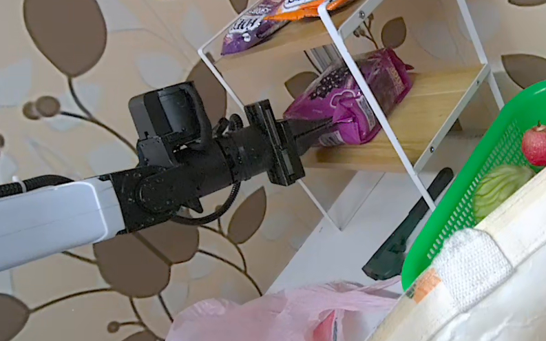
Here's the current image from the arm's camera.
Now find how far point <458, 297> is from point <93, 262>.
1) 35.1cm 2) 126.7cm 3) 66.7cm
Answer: 3
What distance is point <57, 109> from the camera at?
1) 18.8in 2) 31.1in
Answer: 2
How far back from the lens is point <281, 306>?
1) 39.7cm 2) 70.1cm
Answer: 2
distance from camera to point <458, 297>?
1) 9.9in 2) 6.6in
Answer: 1
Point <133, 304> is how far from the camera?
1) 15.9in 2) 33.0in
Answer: 2
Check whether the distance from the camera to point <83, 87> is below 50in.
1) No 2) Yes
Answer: 2
